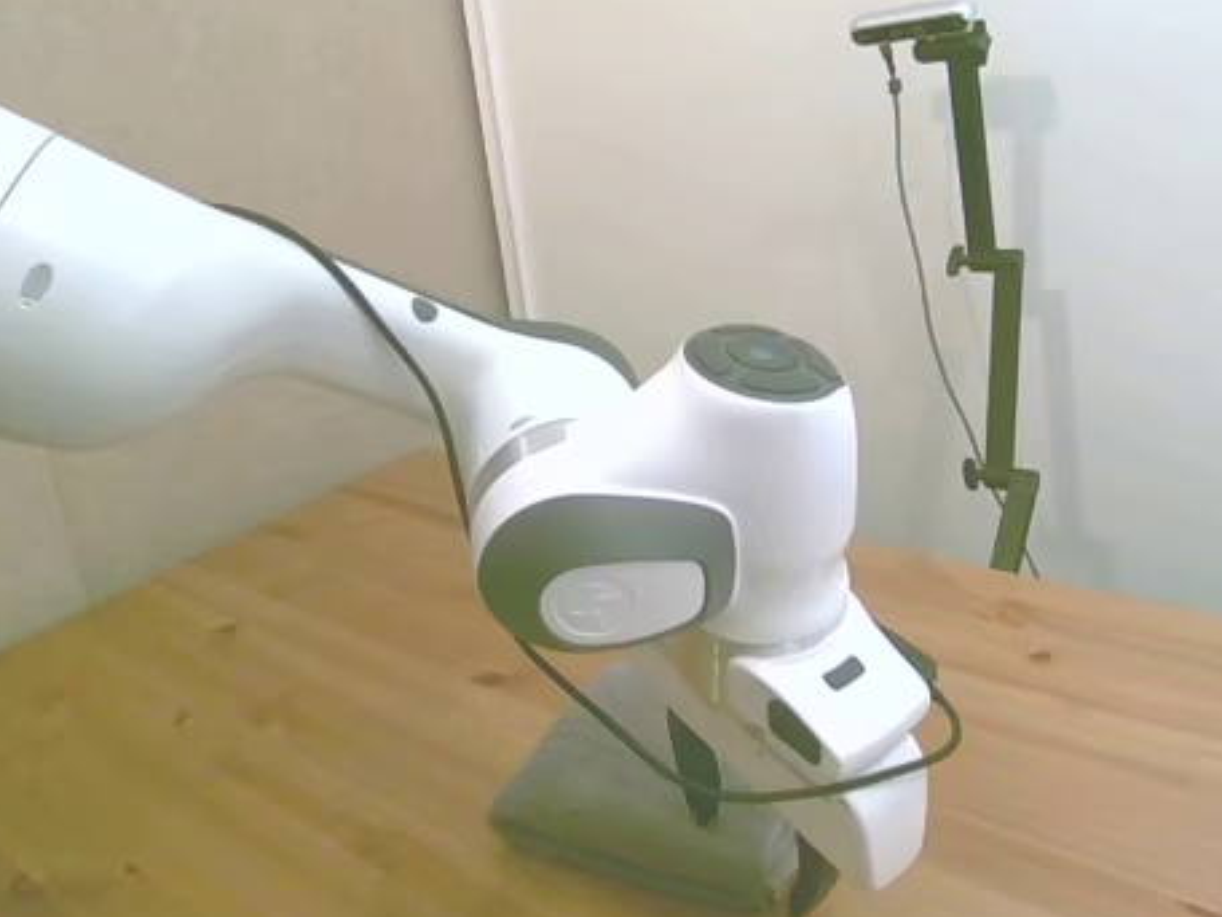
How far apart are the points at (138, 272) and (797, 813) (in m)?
0.41
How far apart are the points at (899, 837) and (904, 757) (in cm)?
3.7
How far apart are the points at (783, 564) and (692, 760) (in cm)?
22.2
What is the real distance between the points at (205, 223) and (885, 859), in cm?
40.7
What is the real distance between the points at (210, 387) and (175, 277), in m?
0.06
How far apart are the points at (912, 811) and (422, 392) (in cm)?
30.1
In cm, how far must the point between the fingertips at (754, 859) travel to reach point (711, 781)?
4.8
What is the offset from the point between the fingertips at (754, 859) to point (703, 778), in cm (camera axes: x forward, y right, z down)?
1.1, -2.9, -4.3
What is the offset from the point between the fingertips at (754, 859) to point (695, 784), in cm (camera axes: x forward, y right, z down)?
0.8, -3.4, -4.1
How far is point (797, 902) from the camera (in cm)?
57.2
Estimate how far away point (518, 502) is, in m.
0.43
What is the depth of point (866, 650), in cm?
49.3
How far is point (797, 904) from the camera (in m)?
0.57
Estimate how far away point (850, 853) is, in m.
0.50
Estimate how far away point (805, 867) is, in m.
0.55
